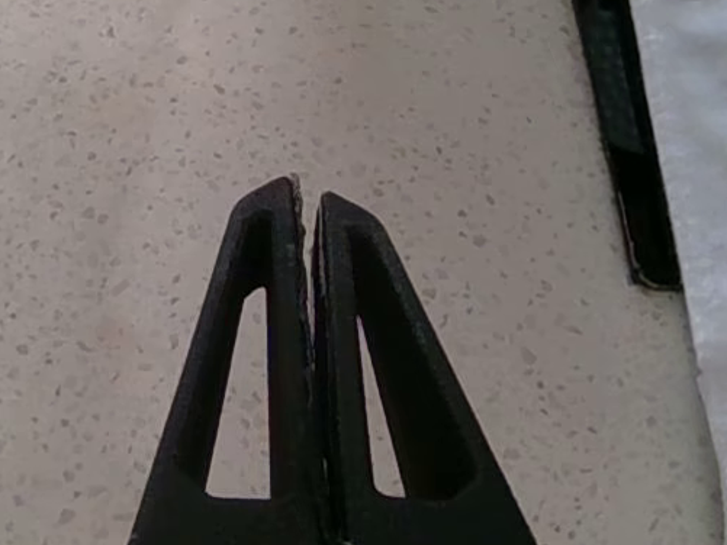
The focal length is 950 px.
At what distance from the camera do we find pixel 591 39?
359 mm

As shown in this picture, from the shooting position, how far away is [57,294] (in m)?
0.293

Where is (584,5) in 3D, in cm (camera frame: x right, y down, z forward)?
(8.0, -10.0, 36.7)

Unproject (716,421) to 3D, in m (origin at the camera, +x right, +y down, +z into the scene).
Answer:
(0.103, 0.044, 0.301)

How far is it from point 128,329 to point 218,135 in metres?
0.078

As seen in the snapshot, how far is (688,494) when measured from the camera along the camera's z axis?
295 millimetres

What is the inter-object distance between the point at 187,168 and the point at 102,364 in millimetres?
75

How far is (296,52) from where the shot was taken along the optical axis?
1.134 ft

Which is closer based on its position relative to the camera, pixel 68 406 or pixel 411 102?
pixel 68 406

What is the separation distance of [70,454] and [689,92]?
9.54 inches

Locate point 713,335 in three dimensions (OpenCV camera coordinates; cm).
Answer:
(10.5, 1.9, 31.1)

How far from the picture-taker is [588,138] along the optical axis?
0.344 meters

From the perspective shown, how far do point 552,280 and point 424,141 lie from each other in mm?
65

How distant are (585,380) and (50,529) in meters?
0.168

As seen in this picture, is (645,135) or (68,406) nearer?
(68,406)

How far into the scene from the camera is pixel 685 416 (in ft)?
1.002

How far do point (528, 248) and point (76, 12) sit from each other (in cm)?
18.5

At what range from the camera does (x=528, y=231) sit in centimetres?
32.5

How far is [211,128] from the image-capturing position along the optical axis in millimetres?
327

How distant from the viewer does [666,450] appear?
0.300 metres
